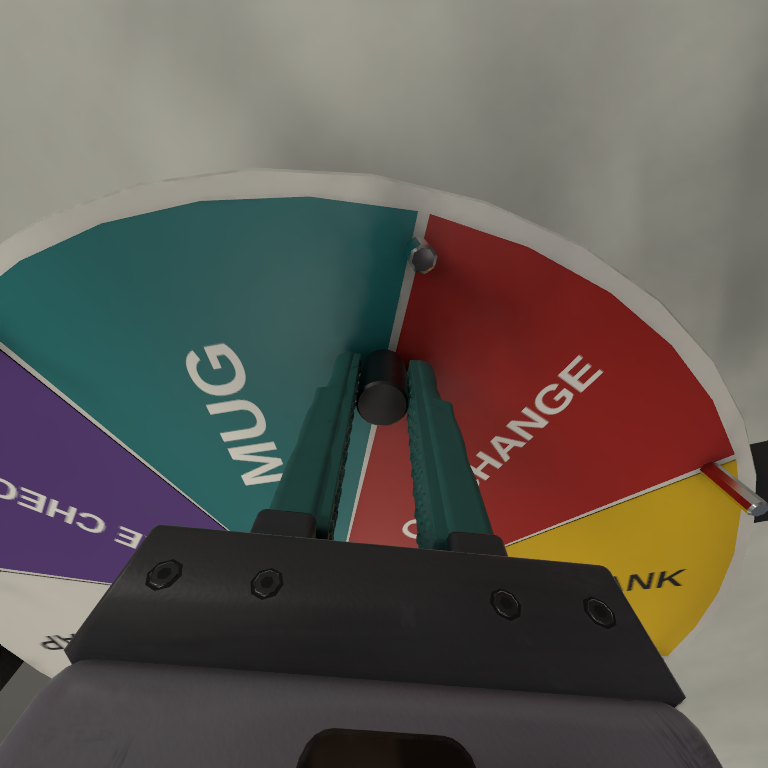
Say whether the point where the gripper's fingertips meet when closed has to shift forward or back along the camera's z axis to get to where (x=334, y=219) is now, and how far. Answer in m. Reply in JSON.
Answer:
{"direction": "back", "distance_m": 0.025}

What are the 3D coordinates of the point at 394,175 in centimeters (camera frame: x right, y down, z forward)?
(1.5, -28.9, 48.0)

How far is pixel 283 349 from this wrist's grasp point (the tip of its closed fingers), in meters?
0.05

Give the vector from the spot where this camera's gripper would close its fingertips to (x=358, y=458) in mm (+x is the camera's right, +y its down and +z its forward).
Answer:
(-15, 49, 33)

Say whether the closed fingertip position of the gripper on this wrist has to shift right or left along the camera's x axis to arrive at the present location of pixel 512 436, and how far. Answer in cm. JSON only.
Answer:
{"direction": "right", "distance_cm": 7.2}

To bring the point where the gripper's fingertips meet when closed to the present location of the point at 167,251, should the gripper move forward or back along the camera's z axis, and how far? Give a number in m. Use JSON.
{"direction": "back", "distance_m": 0.018}

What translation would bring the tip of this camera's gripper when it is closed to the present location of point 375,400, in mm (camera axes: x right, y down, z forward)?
(-3, 13, -26)

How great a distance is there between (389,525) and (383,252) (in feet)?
0.55

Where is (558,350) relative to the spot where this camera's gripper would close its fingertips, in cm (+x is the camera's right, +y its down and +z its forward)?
(8.5, -1.1, 0.0)

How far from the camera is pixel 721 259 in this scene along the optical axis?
0.52m

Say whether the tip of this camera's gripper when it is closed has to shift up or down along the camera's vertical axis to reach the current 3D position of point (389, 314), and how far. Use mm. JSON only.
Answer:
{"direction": "up", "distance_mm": 27}

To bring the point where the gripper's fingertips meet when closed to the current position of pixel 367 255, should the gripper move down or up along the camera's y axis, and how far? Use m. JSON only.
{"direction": "up", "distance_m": 0.050}

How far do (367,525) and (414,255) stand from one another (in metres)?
0.17

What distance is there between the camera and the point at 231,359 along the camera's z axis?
0.17 m

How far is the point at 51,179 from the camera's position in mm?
488

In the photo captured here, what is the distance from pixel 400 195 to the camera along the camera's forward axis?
140 mm

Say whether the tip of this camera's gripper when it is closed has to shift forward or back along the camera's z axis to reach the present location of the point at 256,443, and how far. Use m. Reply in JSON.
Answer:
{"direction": "forward", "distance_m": 0.029}

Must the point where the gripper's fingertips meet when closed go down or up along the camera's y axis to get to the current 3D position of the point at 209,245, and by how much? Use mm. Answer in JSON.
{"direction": "up", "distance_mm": 54}

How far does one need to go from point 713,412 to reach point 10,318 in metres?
0.36

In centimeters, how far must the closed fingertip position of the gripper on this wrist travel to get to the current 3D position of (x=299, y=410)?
5.3
